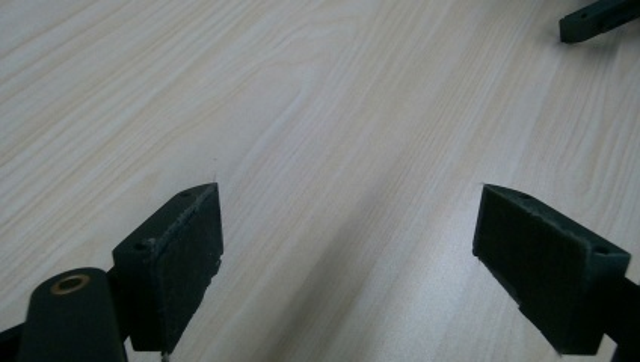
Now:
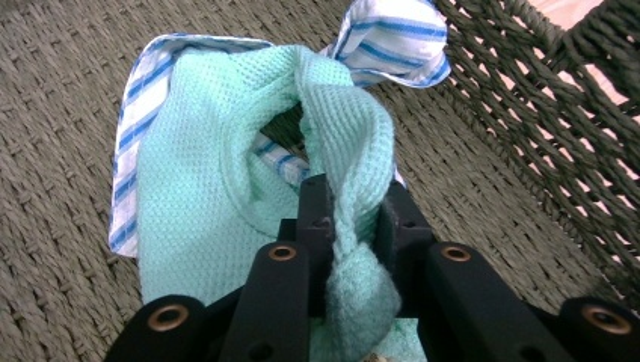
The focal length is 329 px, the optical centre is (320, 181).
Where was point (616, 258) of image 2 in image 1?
out of view
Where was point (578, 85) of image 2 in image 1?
out of view
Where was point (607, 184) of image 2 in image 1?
out of view
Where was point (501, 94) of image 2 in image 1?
out of view
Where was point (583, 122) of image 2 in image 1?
out of view
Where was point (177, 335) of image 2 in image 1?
on the gripper
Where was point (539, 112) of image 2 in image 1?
out of view
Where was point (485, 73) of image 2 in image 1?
out of view
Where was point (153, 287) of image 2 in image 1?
out of view
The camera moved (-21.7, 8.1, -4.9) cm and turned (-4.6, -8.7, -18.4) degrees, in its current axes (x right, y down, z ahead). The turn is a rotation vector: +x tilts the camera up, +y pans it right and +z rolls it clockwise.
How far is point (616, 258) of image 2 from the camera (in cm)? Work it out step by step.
Same point in image 1: out of view, so can't triangulate
Depth ≈ 15.4 cm
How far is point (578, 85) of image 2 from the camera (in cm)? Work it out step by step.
Same point in image 1: out of view, so can't triangulate
Depth ≈ 12.1 cm
